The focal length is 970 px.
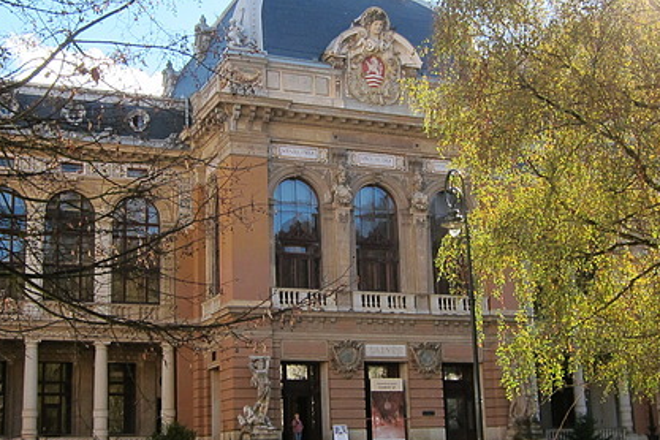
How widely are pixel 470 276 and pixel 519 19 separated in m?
7.13

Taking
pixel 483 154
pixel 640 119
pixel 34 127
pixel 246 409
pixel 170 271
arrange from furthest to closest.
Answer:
pixel 246 409
pixel 483 154
pixel 640 119
pixel 170 271
pixel 34 127

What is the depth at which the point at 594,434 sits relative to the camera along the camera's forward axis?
39584 mm

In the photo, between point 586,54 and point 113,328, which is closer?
point 113,328

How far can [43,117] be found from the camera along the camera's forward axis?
21.3 ft

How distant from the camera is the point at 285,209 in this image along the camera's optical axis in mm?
38068

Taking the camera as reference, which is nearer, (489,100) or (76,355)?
(489,100)

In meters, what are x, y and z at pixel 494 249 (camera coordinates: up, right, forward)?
(-0.55, 3.08, 18.17)

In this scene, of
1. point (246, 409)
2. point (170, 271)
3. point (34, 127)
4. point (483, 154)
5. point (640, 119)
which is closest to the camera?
point (34, 127)

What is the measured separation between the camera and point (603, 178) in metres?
13.9

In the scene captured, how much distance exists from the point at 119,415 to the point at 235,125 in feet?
45.0

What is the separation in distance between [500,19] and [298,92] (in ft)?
77.0

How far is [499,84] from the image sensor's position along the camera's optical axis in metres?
14.7

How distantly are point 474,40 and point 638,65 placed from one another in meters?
3.01

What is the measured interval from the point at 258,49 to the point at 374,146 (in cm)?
617

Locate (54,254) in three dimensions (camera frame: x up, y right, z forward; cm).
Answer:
(-25, -200, 705)

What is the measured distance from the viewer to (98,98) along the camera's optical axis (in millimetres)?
6840

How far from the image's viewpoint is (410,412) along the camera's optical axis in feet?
123

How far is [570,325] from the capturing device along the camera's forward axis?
15524 mm

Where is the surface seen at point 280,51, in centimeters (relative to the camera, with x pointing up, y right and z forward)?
(675, -197, 3890)

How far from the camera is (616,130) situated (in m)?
12.6

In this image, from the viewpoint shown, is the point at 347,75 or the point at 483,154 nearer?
the point at 483,154

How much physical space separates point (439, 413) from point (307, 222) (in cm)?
911
